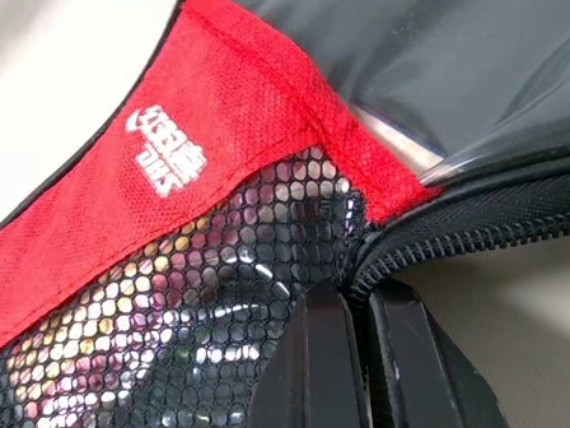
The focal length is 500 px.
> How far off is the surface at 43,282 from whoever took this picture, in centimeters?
13.9 centimeters
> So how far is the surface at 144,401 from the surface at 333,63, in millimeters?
91 millimeters
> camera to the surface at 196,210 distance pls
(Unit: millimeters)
115 millimeters
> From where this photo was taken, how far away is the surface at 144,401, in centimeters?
11.0 centimeters
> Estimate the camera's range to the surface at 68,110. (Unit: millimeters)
229 millimeters
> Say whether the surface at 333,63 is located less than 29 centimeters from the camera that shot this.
Yes
